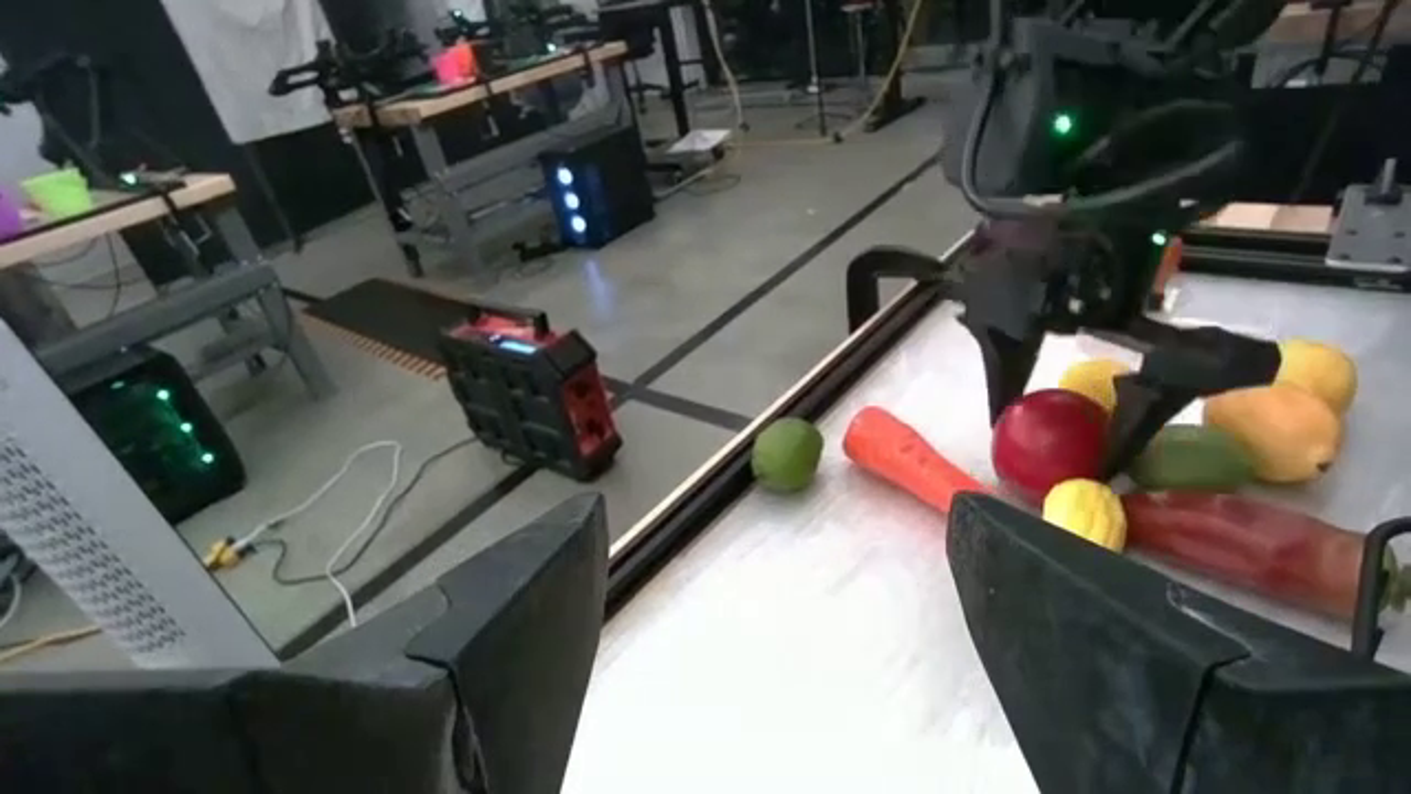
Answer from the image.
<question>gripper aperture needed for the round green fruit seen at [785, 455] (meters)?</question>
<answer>Roughly 0.046 meters.</answer>
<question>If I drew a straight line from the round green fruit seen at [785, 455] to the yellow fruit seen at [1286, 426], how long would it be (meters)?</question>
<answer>Roughly 0.285 meters.</answer>
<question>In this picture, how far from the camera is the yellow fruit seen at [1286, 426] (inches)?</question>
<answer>Roughly 15.6 inches.</answer>
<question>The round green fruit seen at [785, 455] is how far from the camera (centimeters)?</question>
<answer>Roughly 47.6 centimeters.</answer>
